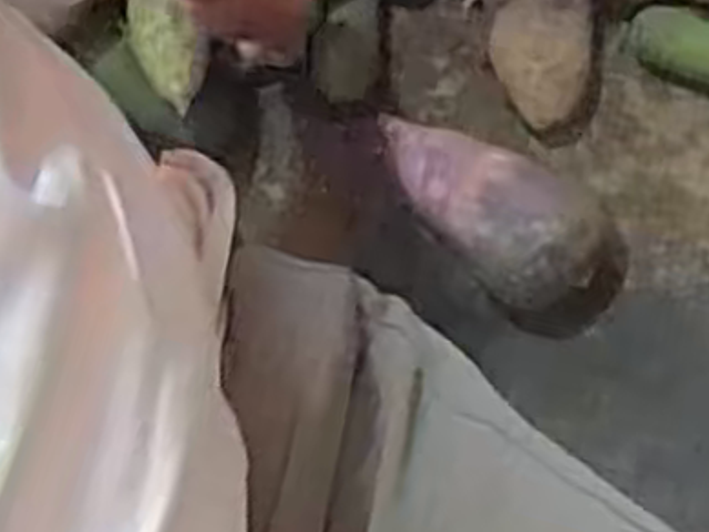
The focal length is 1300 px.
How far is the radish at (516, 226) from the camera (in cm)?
83.9
